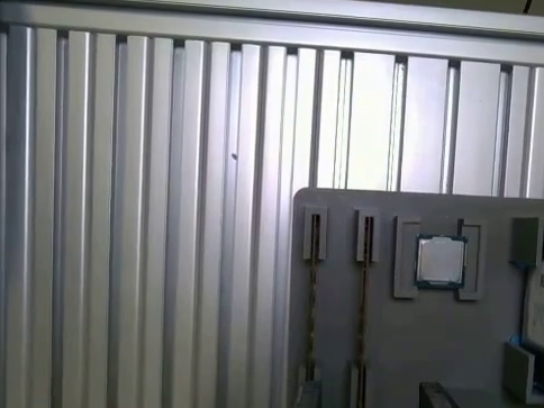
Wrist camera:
In the robot's view, is the square silver chip at pixel (442,252) wider than 2cm? -> Yep
Does the square silver chip at pixel (442,252) need moving right or left to be centred horizontally in the frame? -> left
